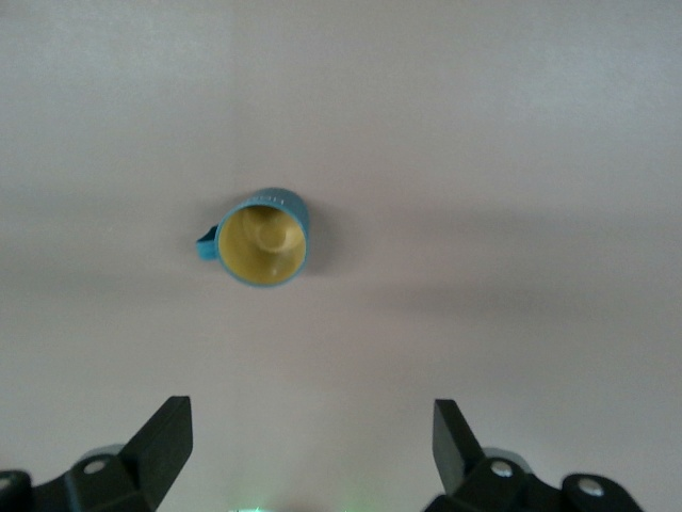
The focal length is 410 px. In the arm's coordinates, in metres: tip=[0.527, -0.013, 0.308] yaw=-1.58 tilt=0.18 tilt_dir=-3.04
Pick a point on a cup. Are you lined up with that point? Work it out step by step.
Cup: at (259, 240)
Where the gripper would land: (324, 228)
Gap right in the image ≈ -0.074 m
Gap up in the image ≈ -0.013 m
Image right, in the arm's axes = (cos(yaw), sin(yaw)) = (cos(-1.58), sin(-1.58)) = (-0.009, -1.000)
Image up, in the arm's axes = (-sin(yaw), cos(yaw)) = (1.000, -0.009)
Move = gap right × image right + gap up × image up = -0.074 × (-0.009, -1.000) + (-0.013) × (1.000, -0.009) = (-0.012, 0.074) m
Goal = tip + move = (0.527, -0.013) + (-0.012, 0.074) = (0.515, 0.061) m
Distance to move = √((-0.012)² + 0.074²) = 0.075 m
Lined up (within 0.02 m)? 0.075 ≥ 0.02, so no
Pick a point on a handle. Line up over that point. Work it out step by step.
Handle: at (207, 251)
Where the gripper would land: (324, 228)
Gap right in the image ≈ -0.109 m
Gap up in the image ≈ -0.001 m
Image right, in the arm's axes = (cos(yaw), sin(yaw)) = (cos(-1.58), sin(-1.58)) = (-0.009, -1.000)
Image up, in the arm's axes = (-sin(yaw), cos(yaw)) = (1.000, -0.009)
Move = gap right × image right + gap up × image up = -0.109 × (-0.009, -1.000) + (-0.001) × (1.000, -0.009) = (0.000, 0.109) m
Goal = tip + move = (0.527, -0.013) + (0.000, 0.109) = (0.527, 0.096) m
Distance to move = √(0.000² + 0.109²) = 0.109 m
Lined up already (within 0.02 m)? 0.109 ≥ 0.02, so no
